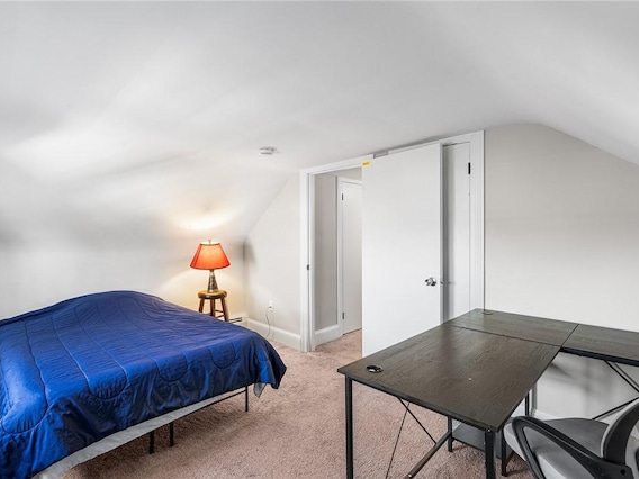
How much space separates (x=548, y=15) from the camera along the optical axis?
866mm

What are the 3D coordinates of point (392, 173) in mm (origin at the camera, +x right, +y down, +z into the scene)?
(629, -576, 3010)

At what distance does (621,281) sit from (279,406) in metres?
2.38

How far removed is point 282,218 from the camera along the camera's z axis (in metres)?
4.04

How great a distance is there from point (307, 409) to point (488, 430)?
172 centimetres

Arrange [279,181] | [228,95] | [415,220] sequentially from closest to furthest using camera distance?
[228,95] < [415,220] < [279,181]

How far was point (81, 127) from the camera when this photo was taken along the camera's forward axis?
6.46 feet

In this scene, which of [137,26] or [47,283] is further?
[47,283]

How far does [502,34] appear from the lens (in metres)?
1.08

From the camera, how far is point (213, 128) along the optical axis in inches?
88.6

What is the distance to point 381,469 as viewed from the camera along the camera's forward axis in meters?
1.90

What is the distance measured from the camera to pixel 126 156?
98.2 inches

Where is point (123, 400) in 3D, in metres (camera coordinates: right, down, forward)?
(-1.03, 0.85, 1.73)

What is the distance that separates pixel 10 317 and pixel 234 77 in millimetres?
3047

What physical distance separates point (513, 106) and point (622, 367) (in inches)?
66.2

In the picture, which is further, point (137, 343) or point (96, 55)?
point (137, 343)

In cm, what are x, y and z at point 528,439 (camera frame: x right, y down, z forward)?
(81, 78, 137)

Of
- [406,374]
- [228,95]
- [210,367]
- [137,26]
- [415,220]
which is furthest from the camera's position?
[415,220]

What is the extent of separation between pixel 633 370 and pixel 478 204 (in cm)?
133

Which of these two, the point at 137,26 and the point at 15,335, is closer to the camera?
the point at 137,26

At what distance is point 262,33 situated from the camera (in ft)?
4.17

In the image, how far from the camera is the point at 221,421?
2385mm

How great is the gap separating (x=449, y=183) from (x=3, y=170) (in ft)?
10.9
